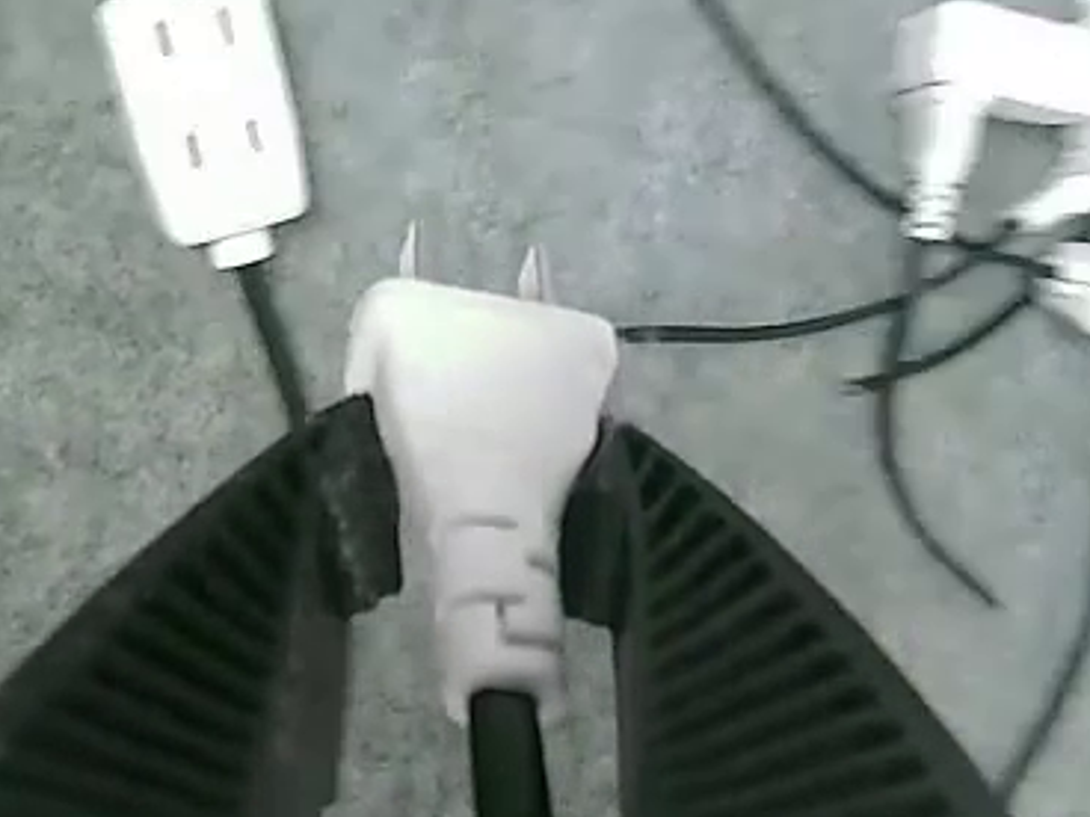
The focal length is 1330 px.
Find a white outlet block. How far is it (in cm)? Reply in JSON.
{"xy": [202, 116], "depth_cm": 25.7}
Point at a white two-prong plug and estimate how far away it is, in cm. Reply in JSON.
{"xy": [478, 424], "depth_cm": 12.7}
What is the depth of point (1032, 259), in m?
0.370
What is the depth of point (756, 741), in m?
0.090
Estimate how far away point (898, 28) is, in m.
0.347
